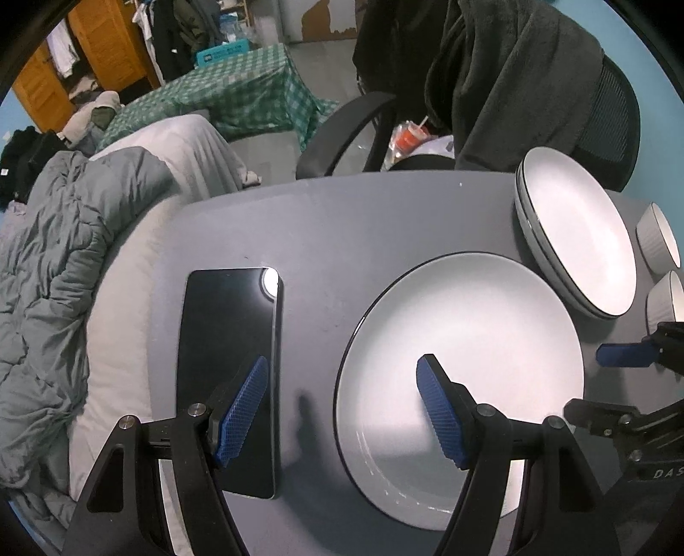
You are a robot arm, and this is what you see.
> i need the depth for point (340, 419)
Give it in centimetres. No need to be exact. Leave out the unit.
12
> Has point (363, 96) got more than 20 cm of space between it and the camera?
Yep.
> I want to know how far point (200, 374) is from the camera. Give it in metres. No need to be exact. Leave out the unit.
0.14
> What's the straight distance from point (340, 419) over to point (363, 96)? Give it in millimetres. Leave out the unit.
437
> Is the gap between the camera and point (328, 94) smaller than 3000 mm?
Yep.
